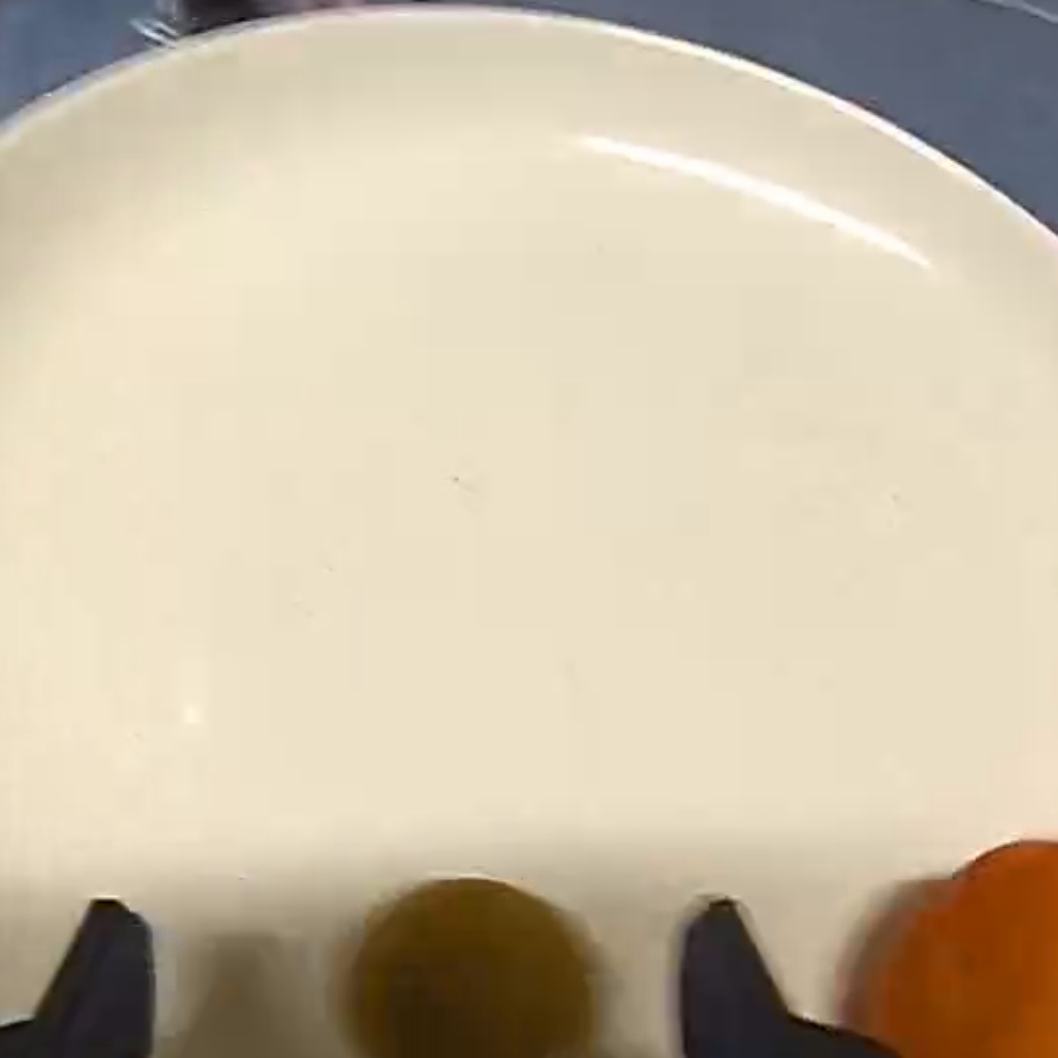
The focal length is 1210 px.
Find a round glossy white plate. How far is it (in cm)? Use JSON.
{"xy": [528, 443], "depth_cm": 20.5}
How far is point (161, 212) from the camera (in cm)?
20.8
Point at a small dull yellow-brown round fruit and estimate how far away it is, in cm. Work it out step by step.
Position in the image: (473, 986)
Edge pixels: (344, 1021), (589, 947)
Apparent size = √((589 - 344)² + (1021 - 947)²) = 256 px
Real size ≈ 3.4 cm
Depth = focal length · real size / apparent size = 1210 · 3.4 / 256 = 16.1 cm
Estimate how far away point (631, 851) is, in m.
0.168
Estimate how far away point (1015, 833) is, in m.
0.175
